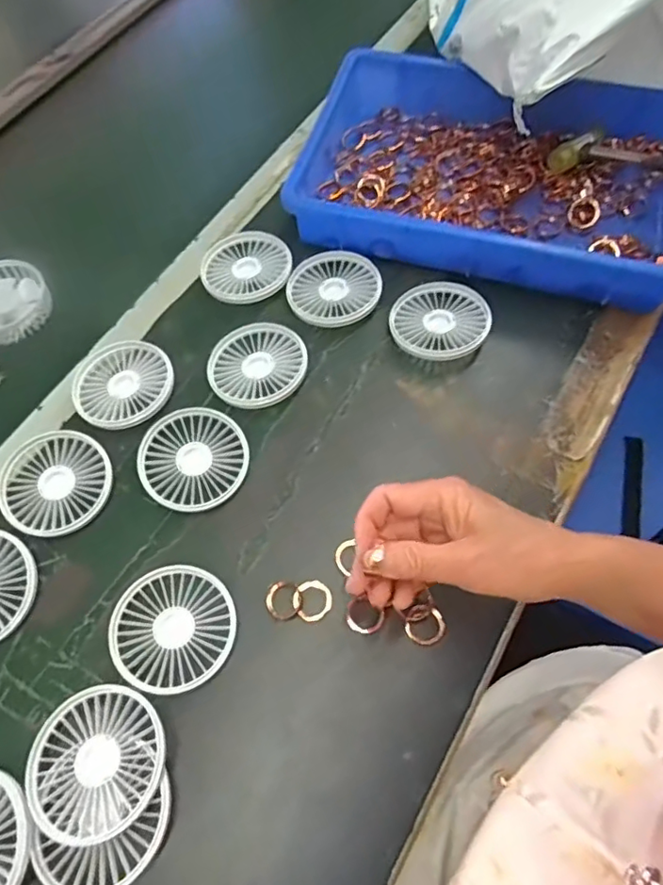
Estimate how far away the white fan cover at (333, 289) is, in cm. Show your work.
Opposite edges: (285, 289), (382, 289)
Physical size ~ 9.3 cm
Size in pixels = 382 - 285 = 97 px
Focal length ~ 560 px
Distance from the camera = focal length * physical size / size in pixels = 560 * 9.3 / 97 = 53.7 cm
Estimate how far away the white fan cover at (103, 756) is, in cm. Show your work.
Opposite edges: (95, 685), (95, 845)
Physical size ~ 10.4 cm
Size in pixels = 845 - 685 = 160 px
Distance from the camera = focal length * physical size / size in pixels = 560 * 10.4 / 160 = 36.4 cm
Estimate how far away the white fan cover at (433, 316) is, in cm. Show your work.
Opposite edges: (388, 321), (492, 321)
Physical size ~ 9.6 cm
Size in pixels = 492 - 388 = 104 px
Distance from the camera = focal length * physical size / size in pixels = 560 * 9.6 / 104 = 51.7 cm
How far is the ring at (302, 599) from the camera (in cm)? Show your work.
Opposite edges: (313, 580), (313, 623)
Physical size ~ 3.2 cm
Size in pixels = 623 - 580 = 43 px
Distance from the camera = focal length * physical size / size in pixels = 560 * 3.2 / 43 = 41.7 cm
